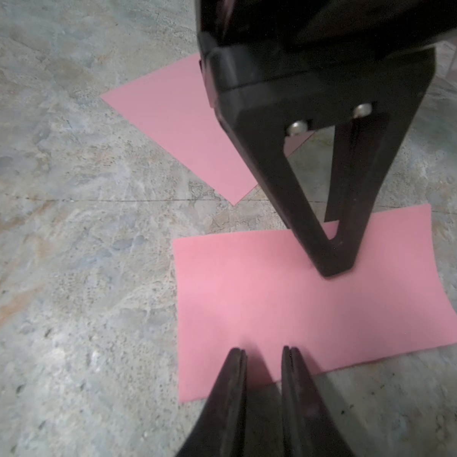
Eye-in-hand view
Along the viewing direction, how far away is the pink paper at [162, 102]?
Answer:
About 17.7 cm
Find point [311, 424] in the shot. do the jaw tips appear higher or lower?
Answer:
Higher
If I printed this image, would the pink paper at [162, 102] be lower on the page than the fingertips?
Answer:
No
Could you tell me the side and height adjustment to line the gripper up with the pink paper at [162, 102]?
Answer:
Left by 6.8 cm, up by 8.0 cm
